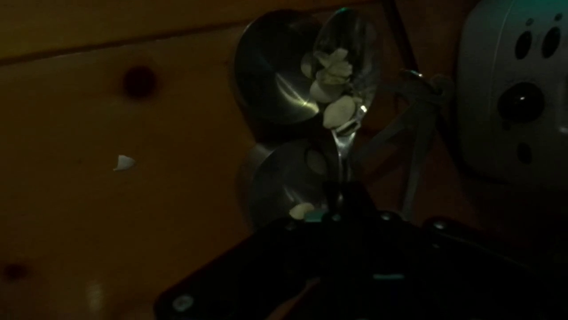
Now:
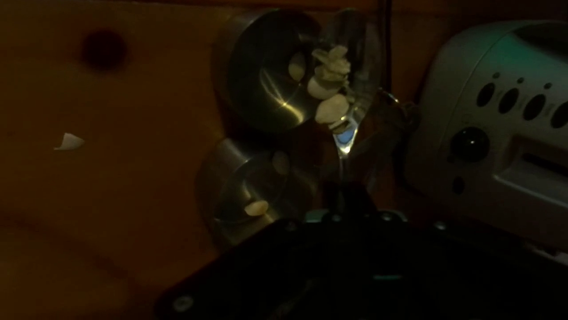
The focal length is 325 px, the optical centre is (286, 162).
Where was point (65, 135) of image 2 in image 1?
[120, 157]
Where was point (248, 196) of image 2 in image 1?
[291, 200]
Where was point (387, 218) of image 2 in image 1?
on the gripper
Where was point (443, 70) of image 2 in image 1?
[472, 37]
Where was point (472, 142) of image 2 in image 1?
[522, 98]
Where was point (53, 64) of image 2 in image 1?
[103, 100]
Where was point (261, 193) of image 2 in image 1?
[303, 195]
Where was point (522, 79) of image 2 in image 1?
[560, 15]
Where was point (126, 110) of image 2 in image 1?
[165, 130]
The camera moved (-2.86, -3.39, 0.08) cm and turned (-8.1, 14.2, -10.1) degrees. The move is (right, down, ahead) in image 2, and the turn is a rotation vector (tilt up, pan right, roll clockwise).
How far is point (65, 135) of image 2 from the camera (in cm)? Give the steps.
In image 1: (120, 157)
Lens distortion: small
Without the rotation = (120, 157) rotated by (8.1, -14.2, 10.1) degrees = (5, 62)
Parallax in y = 62 - 135 = -73 px
Pixels from centre = 62 - 162 = -100 px
Depth = (focal length * move down - pixels from centre * move ahead) / parallax = (325 * (-3.39) - (-100) * 0.08) / (-73) = (-1101.75 - (-8)) / (-73) = -1093.75 / (-73) = 15.0 cm
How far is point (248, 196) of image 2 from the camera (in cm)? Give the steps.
In image 1: (291, 200)
Lens distortion: small
Without the rotation = (291, 200) rotated by (8.1, -14.2, 10.1) degrees = (207, 147)
Parallax in y = 147 - 196 = -49 px
Pixels from centre = 147 - 162 = -15 px
Depth = (focal length * move down - pixels from centre * move ahead) / parallax = (325 * (-3.39) - (-15) * 0.08) / (-49) = (-1101.75 - (-1.2)) / (-49) = -1100.55 / (-49) = 22.5 cm
